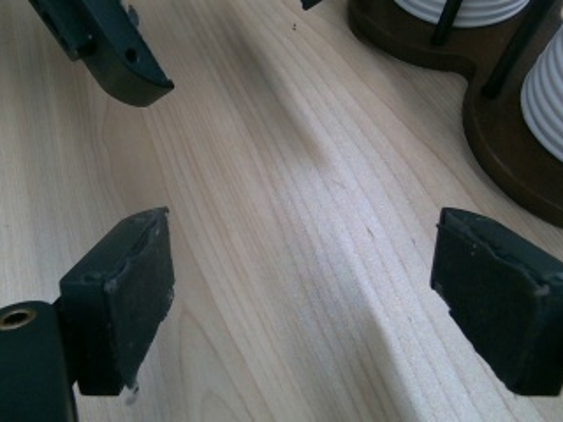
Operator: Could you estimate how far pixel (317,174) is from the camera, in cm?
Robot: 17.1
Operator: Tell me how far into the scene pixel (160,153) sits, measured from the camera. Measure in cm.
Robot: 18.0
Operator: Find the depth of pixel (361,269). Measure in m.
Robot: 0.150
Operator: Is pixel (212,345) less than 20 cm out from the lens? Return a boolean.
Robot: True
